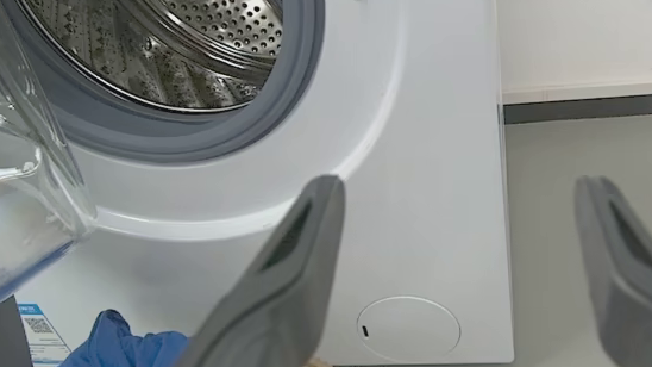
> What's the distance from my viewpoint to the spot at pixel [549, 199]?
91.6 centimetres.
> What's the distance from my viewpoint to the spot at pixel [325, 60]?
50.1 centimetres.
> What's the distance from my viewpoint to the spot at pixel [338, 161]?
55.4 centimetres.
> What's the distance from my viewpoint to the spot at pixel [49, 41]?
64.7 centimetres.
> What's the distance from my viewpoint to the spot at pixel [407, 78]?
46.8 centimetres.
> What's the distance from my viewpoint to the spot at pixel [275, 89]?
52.4 centimetres.
